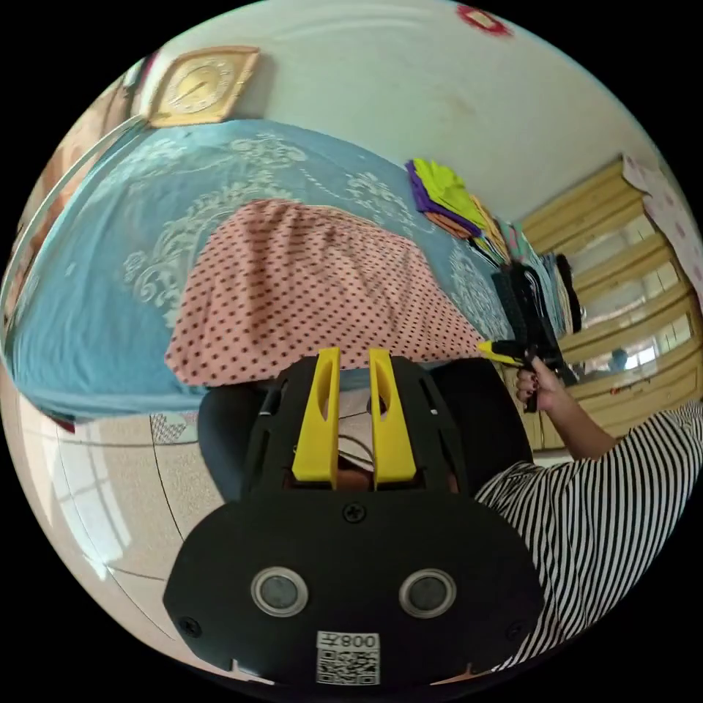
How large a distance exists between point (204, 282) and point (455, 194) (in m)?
1.003

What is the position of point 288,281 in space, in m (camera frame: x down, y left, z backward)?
(-0.121, 0.104, -0.308)

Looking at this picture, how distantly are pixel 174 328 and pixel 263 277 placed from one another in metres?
0.152

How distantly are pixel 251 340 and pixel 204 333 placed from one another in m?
0.067

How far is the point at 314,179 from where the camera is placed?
1.441 ft

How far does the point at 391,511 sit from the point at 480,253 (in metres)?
1.182

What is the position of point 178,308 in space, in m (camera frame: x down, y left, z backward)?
(-0.068, 0.249, -0.222)

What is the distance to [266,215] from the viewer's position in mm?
319

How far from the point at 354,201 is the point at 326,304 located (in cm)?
39.4

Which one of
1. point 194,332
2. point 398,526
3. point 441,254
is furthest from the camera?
point 441,254

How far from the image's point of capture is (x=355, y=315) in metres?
0.347

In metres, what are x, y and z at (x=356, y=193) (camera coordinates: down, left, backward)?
(-0.493, -0.010, -0.506)

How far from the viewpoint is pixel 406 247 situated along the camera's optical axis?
50.6 centimetres

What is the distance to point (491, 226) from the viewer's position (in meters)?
0.728

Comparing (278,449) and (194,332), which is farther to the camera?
(194,332)

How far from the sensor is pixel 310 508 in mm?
47

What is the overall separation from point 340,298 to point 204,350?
229 millimetres

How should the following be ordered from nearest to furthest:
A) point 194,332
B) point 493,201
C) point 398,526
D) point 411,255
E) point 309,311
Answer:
point 398,526, point 194,332, point 309,311, point 411,255, point 493,201

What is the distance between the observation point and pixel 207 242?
268 mm

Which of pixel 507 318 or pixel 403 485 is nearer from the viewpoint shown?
pixel 403 485

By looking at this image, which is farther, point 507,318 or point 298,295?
point 507,318

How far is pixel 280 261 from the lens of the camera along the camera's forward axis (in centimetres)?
30.9

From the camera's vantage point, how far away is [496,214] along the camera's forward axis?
115.0 cm
